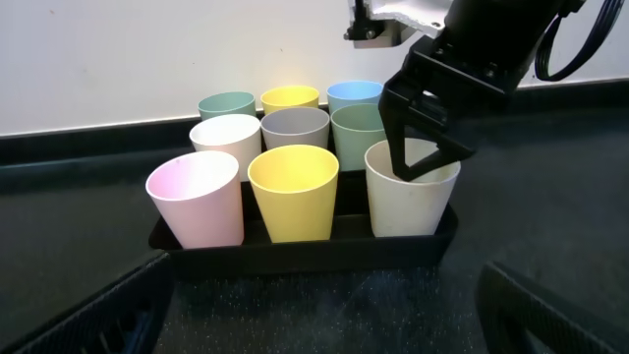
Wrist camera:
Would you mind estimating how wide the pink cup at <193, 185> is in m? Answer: 0.066 m
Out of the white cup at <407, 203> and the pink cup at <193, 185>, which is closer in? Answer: The white cup
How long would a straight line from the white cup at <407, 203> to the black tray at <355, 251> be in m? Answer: 0.062 m
